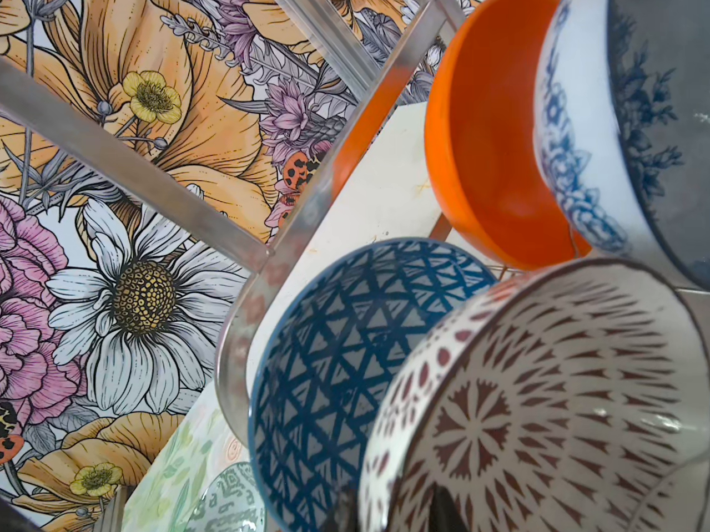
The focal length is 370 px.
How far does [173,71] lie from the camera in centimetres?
53.1

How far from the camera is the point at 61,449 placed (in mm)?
580

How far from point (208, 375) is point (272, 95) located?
428 millimetres

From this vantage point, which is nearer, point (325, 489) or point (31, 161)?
point (325, 489)

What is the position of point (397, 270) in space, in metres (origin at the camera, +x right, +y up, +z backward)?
(0.016, -0.002, -0.136)

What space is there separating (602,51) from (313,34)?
22.35 inches

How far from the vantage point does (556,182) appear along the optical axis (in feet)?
0.379

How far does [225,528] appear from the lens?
0.299 meters

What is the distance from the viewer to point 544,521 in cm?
11.4

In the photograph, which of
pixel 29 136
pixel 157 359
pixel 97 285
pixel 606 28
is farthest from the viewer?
pixel 157 359

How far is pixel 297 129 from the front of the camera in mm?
609

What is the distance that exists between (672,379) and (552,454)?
44 mm

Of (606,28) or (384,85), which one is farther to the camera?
(384,85)

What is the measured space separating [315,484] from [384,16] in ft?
1.703

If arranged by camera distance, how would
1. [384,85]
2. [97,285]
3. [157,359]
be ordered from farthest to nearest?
[157,359]
[97,285]
[384,85]

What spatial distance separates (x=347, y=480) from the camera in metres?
0.126

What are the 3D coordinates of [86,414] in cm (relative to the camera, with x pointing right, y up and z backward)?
(-39.2, -20.8, -58.2)

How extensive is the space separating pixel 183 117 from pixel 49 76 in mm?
135

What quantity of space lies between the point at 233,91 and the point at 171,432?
51.2 cm

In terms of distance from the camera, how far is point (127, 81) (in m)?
0.515

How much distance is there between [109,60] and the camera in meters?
0.504

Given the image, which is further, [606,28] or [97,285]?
[97,285]

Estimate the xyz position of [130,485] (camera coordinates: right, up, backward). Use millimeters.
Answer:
(-365, -340, -631)
